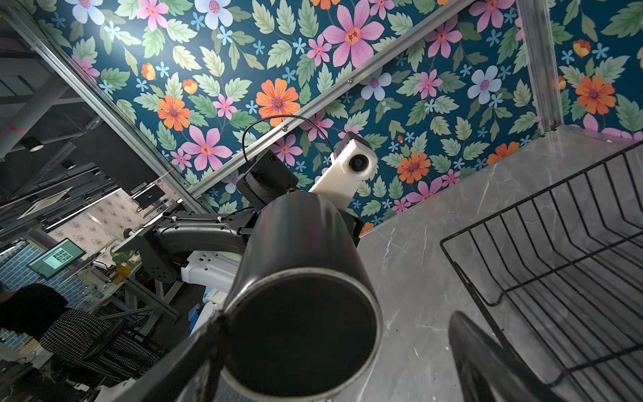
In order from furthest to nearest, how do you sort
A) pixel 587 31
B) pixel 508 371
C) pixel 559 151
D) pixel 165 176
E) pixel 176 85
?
pixel 165 176, pixel 176 85, pixel 559 151, pixel 587 31, pixel 508 371

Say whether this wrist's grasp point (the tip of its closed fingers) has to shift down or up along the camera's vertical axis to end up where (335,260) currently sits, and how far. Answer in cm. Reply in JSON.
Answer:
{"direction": "up", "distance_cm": 2.3}

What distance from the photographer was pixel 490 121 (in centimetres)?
65.8

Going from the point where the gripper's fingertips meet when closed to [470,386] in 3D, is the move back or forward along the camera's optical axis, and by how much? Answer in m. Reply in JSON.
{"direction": "back", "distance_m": 0.017}

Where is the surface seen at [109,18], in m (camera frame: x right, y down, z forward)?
(-0.553, -0.397, 0.545)

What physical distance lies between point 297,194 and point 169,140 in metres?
0.690

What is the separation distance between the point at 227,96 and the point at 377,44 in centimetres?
42.0

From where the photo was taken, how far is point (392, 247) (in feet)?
2.003

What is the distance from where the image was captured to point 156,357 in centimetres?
231.5

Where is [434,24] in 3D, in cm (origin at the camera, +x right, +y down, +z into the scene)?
(22.9, -37.5, 53.4)

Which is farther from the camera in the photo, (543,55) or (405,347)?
(543,55)

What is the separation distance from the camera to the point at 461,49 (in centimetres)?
58.2

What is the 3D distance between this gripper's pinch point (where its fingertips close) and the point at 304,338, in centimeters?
1.8

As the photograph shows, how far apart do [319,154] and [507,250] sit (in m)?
0.508

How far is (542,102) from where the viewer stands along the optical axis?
2.039ft

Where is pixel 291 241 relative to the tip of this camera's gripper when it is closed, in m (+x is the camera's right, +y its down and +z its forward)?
(-0.021, -0.029, 0.016)

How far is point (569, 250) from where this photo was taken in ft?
1.231

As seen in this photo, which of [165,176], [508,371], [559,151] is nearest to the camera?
[508,371]

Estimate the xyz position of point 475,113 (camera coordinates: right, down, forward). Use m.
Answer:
(0.396, -0.217, 0.648)

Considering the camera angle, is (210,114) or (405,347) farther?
(210,114)

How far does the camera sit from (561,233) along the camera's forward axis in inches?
15.82

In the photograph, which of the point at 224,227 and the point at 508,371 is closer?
the point at 508,371

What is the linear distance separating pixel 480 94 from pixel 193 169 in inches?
34.07

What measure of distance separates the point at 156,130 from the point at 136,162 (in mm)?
193

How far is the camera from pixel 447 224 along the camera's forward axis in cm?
56.6

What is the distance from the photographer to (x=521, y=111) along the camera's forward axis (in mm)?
646

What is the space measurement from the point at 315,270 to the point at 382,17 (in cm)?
64.3
